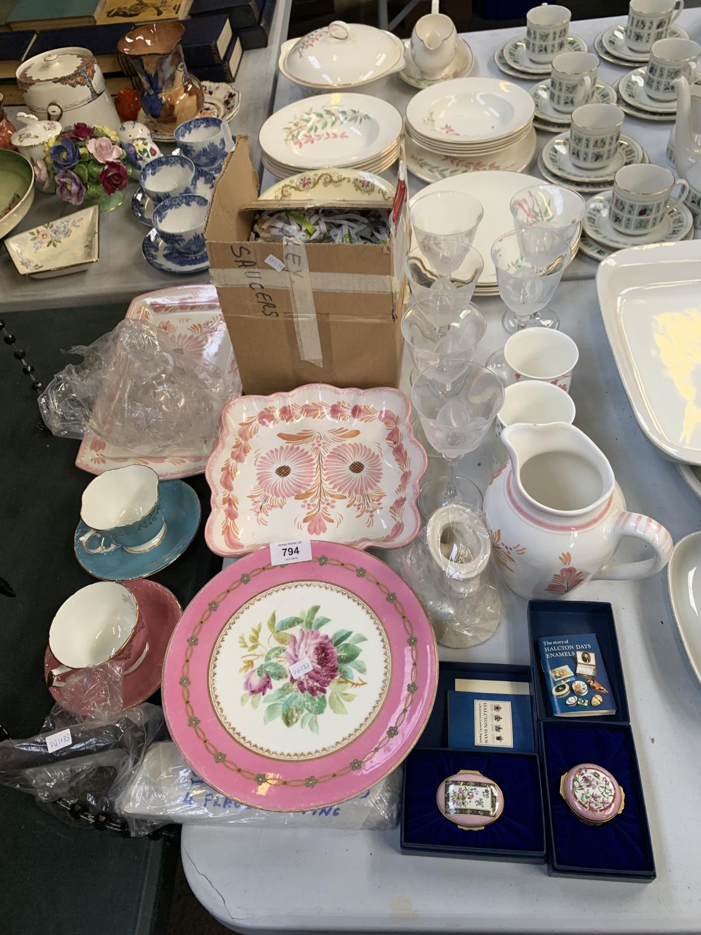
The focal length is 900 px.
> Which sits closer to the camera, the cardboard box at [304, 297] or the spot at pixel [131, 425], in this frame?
The cardboard box at [304, 297] is closest.
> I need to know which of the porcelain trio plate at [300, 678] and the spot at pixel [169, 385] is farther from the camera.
The spot at pixel [169, 385] is the farther one.
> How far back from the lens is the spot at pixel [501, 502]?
Maybe 74.9 centimetres.
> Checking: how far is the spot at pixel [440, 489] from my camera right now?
90.4 centimetres, roughly.
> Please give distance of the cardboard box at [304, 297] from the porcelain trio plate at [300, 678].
That's roughly 35.4 centimetres.
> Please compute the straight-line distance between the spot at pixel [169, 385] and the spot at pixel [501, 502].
I'd say 42.8 centimetres.
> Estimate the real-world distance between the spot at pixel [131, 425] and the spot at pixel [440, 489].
Close to 35.0 centimetres.
